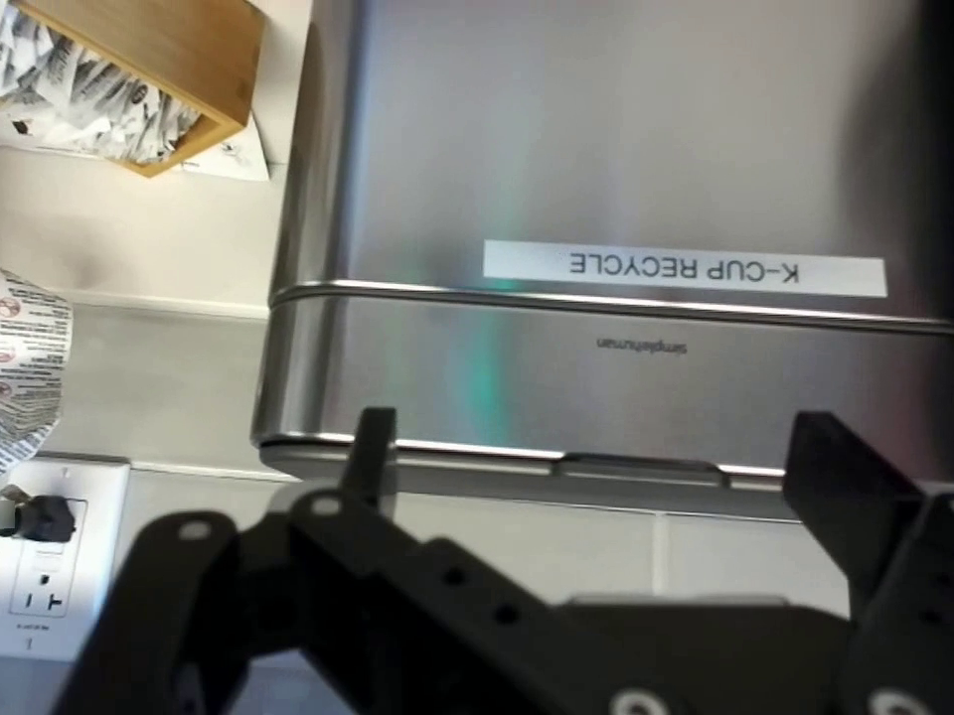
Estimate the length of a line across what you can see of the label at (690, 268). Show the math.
Real span ≈ 12.1 cm
Edges: (484, 258), (885, 278)
Apparent span = √((885 − 484)² + (278 − 258)²) = 401 px
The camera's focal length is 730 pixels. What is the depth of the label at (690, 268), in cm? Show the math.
Distance = focal length × real span ÷ apparent span = 730 × 12.1 ÷ 401 = 22.0 cm
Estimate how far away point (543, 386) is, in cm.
21.3
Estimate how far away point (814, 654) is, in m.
0.086
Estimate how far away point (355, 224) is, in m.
0.229
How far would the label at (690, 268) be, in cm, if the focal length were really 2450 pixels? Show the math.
Distance = focal length × real span ÷ apparent span = 2450 × 12.1 ÷ 401 = 73.9 cm
